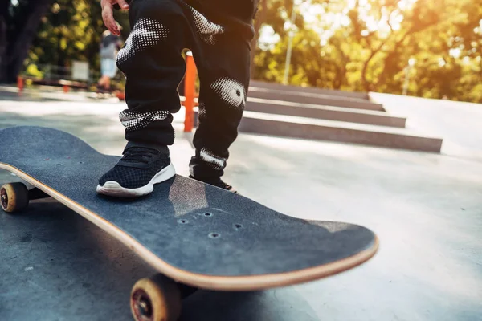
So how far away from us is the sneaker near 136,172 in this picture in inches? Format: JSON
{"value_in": 41.7}
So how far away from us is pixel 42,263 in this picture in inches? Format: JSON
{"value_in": 39.1}
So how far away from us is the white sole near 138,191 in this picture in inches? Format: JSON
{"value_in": 41.0}
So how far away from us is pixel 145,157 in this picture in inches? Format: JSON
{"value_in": 43.7}
